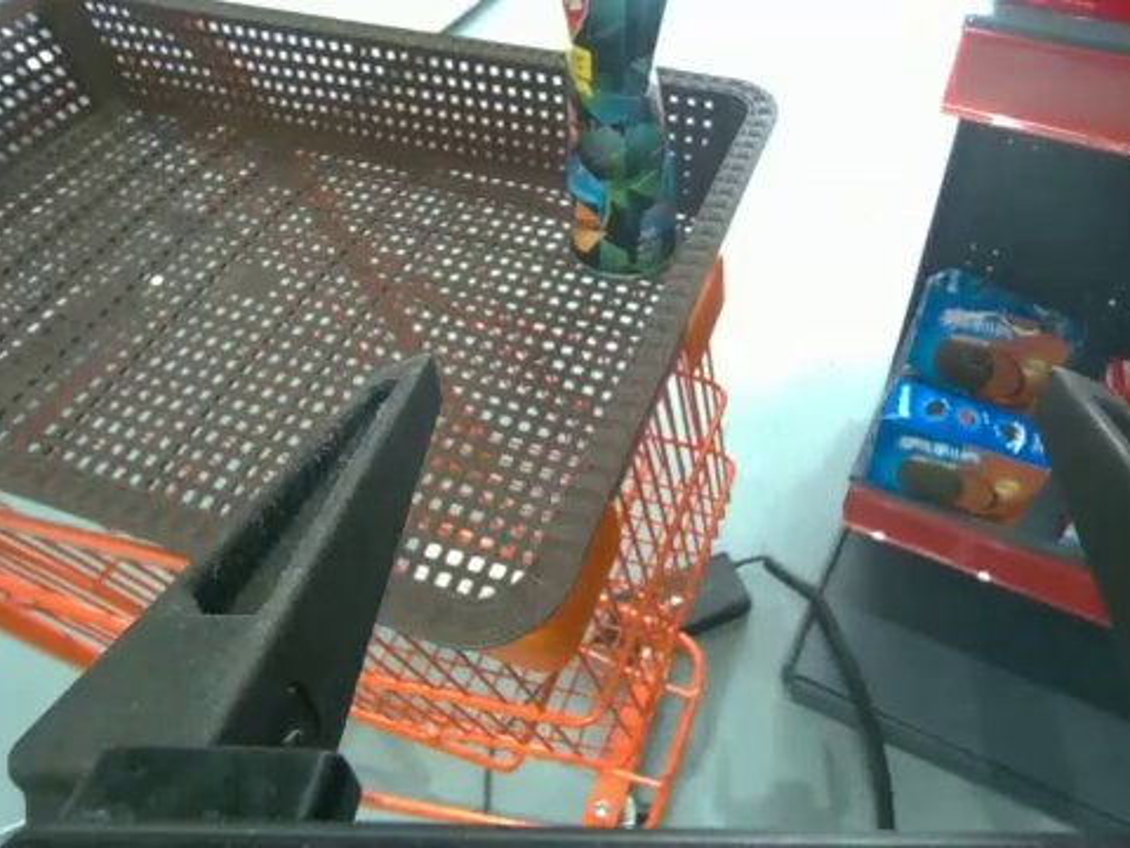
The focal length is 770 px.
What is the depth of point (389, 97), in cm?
49.6
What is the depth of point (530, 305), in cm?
42.7
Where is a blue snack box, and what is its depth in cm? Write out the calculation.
Position in the image: (961, 458)
Edges: (945, 507), (978, 403)
Apparent span = √((978 - 945)² + (507 - 403)²) = 109 px
Actual span ≈ 9.3 cm
Distance = focal length × actual span / apparent span = 770 × 9.3 / 109 = 65.7 cm
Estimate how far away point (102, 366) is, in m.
0.41
